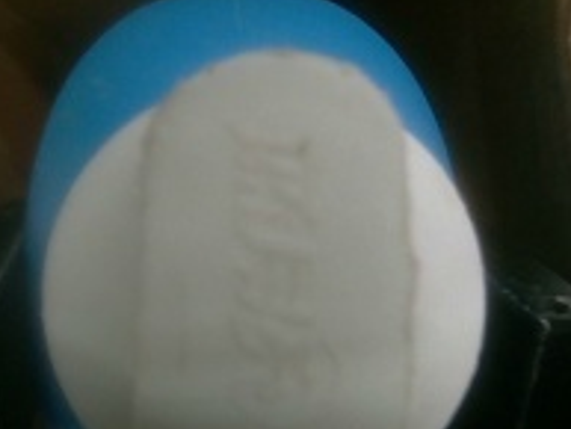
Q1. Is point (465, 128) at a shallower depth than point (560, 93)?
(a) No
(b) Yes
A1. (a) No

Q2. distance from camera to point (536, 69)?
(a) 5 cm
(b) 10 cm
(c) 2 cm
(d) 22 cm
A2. (b) 10 cm

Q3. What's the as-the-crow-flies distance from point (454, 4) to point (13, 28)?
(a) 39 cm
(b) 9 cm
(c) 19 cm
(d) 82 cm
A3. (b) 9 cm

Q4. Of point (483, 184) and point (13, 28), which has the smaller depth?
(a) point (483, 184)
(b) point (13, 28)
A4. (a) point (483, 184)

